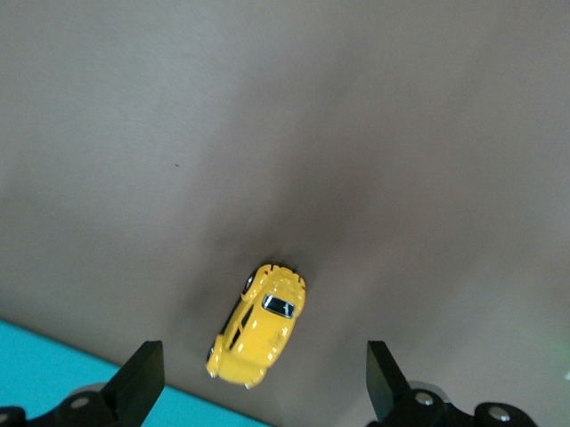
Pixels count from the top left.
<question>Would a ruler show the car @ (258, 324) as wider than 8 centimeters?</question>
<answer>No.</answer>
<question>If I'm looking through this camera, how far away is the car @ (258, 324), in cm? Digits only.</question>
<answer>25.4</answer>
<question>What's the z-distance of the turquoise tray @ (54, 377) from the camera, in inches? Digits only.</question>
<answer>9.0</answer>
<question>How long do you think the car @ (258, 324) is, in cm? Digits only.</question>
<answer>10.3</answer>
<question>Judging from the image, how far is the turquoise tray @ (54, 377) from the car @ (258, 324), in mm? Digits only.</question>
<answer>139</answer>
